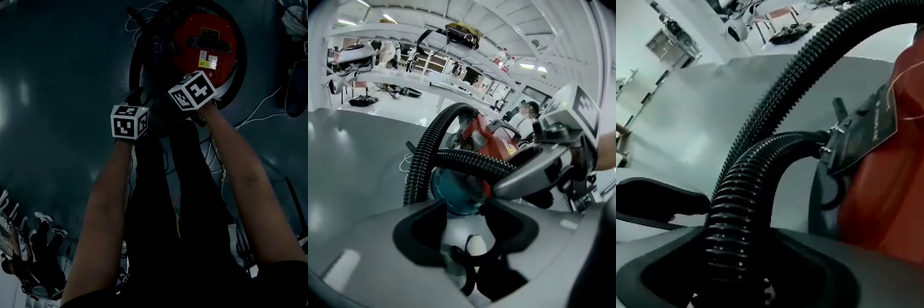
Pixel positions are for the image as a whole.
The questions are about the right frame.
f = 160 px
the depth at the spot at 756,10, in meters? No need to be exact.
0.74 m
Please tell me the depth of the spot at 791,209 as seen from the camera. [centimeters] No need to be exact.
51 cm
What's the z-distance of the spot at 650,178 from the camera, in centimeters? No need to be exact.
13 cm
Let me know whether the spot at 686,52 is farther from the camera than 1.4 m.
yes
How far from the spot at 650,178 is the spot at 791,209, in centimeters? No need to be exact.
45 cm
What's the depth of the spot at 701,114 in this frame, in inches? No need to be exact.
46 in
